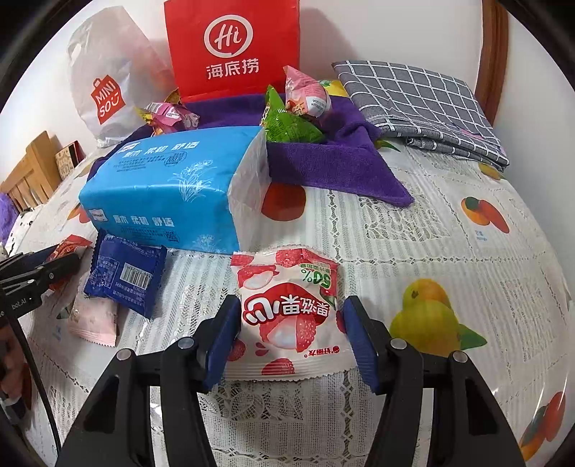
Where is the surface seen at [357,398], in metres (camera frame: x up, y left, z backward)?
(-0.076, -0.032, -0.086)

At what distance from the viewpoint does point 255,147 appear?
0.14 metres

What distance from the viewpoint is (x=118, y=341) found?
0.10m

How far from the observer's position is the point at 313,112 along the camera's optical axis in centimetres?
20.2

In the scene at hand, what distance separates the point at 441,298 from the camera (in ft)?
0.40

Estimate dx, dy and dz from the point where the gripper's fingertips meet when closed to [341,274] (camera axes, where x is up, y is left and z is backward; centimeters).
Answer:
(1.7, -3.0, -0.8)

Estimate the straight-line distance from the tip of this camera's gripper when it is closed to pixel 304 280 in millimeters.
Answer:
24

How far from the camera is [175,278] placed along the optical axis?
13.5 centimetres

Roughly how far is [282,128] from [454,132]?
0.28 meters

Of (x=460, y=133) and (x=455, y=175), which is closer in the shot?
(x=455, y=175)

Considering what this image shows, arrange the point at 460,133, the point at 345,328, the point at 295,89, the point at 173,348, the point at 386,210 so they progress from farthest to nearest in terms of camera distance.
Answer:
the point at 460,133 → the point at 295,89 → the point at 386,210 → the point at 345,328 → the point at 173,348

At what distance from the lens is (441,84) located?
0.29m

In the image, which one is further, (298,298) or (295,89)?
(295,89)

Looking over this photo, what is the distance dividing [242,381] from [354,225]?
0.426 ft

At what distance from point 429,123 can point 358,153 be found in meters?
0.20

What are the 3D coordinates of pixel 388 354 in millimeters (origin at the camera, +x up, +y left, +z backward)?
(-41, -36, -70)

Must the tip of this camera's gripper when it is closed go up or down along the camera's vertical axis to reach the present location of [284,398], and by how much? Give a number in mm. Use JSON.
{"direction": "down", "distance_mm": 38}

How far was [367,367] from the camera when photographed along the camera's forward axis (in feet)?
0.23

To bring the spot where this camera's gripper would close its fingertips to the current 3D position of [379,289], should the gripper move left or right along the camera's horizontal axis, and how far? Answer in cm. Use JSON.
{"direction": "right", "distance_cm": 5.4}

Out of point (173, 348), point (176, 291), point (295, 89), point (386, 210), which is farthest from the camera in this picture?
point (295, 89)

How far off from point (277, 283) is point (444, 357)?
0.286 feet

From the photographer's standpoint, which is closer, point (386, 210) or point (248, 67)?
point (386, 210)

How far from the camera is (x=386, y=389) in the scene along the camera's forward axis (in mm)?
60

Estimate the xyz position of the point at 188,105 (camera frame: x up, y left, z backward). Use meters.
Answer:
(0.254, 0.190, -0.315)

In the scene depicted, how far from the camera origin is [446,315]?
0.371ft

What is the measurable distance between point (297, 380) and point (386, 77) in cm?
46.5

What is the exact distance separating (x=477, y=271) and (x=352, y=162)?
14.0 cm
